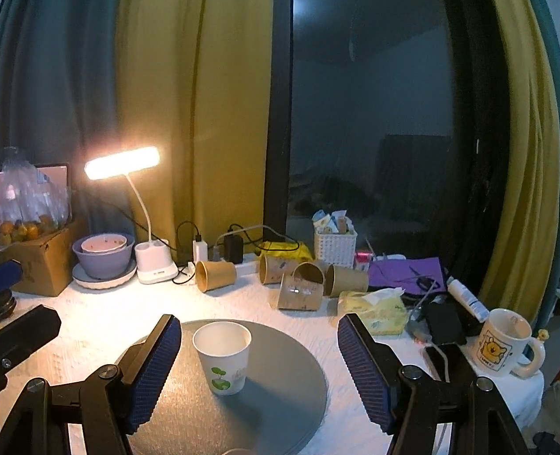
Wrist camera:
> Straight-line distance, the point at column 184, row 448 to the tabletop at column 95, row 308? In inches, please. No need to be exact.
15
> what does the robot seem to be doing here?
it seems to be reaching toward a white cup on a round grey mat, maybe to pick it up.
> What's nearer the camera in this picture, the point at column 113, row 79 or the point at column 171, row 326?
point at column 171, row 326
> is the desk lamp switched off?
no, it's on
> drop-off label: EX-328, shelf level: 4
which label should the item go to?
EX-328
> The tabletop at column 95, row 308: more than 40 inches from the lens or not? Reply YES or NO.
NO
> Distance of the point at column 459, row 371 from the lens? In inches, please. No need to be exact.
12
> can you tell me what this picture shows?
black gripper fingers are over a white table with a cup on a round grey mat, and behind it are a lit lamp, several tipped-over cups, a mug, other clutter, and yellow and dark curtains by a window.
